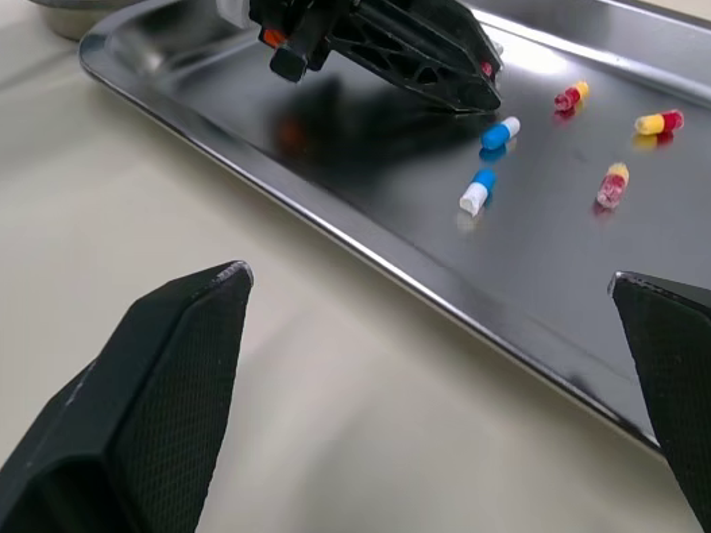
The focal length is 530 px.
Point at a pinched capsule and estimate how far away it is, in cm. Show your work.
Location: (660, 123)
Edge pixels: (635, 128), (683, 118)
Span in pixels = sqrt((683 - 635)**2 + (128 - 118)**2) = 49 px
Actual span ~ 2.1 cm
Distance = focal length * actual span / span in pixels = 530 * 2.1 / 49 = 22.7 cm
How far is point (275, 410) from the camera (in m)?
0.127
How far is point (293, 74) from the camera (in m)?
0.211
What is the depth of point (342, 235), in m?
0.142
